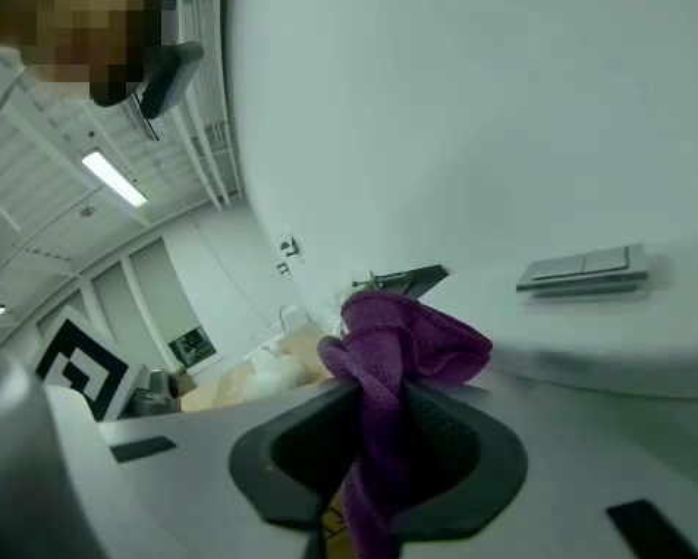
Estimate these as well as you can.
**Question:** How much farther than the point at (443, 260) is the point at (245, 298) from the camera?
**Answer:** by 116.6 in

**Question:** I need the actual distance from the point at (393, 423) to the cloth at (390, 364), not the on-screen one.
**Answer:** Around 1.1 in.

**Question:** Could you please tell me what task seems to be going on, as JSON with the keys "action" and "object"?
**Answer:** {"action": "possibly wiping a white surface", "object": "purple cloth"}

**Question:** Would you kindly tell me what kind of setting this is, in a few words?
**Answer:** Indoors, in a high-ceilinged room

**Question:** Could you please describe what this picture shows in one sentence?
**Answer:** A dark two-jawed gripper holds a bunched purple cloth near a smooth white surface, with a room with a high ceiling and a lit light fixture in the background.

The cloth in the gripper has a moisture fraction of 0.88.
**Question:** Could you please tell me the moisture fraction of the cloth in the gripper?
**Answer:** 0.88

